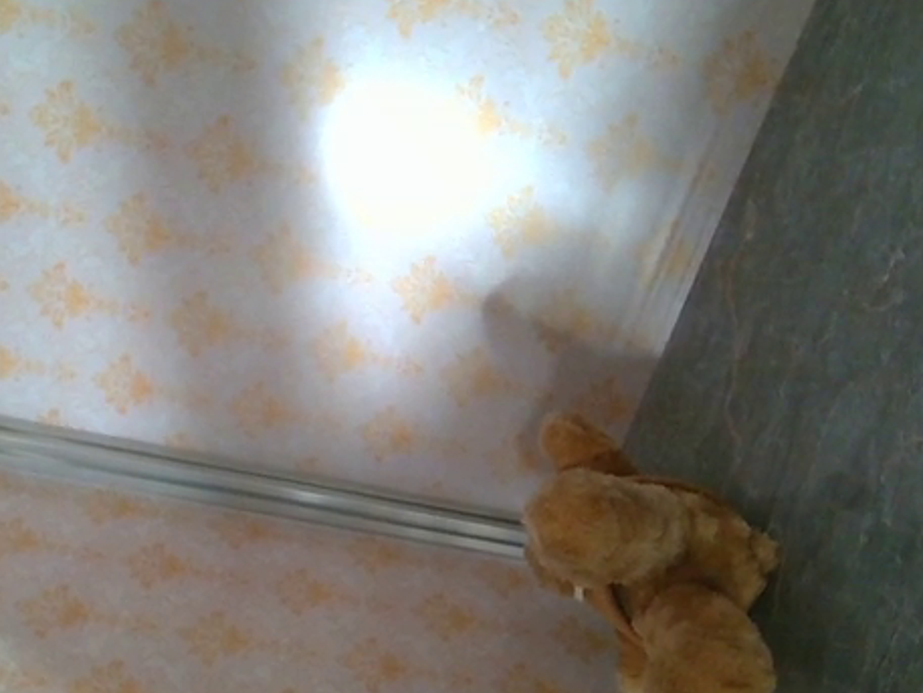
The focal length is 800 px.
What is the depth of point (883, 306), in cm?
44.3
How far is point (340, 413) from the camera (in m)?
0.74
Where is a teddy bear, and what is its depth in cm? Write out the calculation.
Location: (657, 554)
Endpoints: (533, 496), (774, 677)
Size in the image = √((774 − 533)² + (677 − 496)²) = 301 px
Actual size ≈ 15.3 cm
Distance = focal length × actual size ÷ size in the image = 800 × 15.3 ÷ 301 = 40.7 cm
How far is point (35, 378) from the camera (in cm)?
72.3
